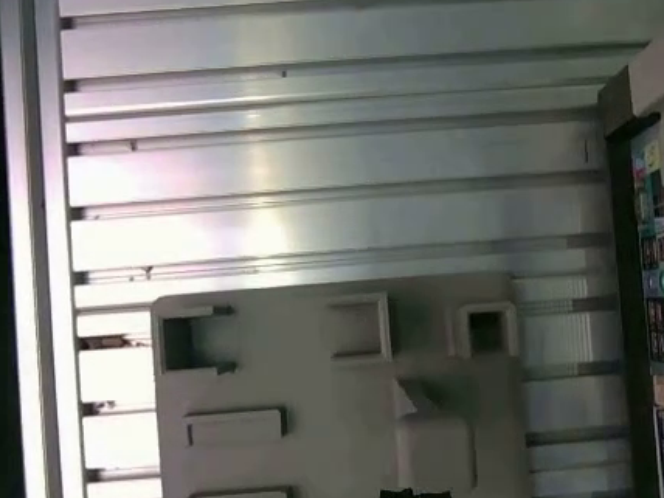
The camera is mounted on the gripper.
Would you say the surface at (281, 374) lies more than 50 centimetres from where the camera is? no
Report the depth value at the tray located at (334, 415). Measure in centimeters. 35.9 centimetres
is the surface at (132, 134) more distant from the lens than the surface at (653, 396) yes
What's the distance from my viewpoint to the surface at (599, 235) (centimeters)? 36.8 centimetres
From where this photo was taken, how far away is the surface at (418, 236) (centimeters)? 37.4 centimetres
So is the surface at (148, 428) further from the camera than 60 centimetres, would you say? no
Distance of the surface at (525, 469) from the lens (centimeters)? 35.3 centimetres
